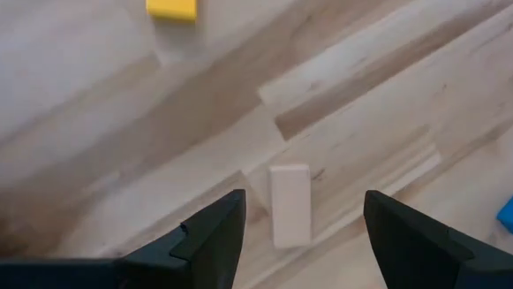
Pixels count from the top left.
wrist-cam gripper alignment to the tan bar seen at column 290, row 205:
left 6 millimetres, down 59 millimetres
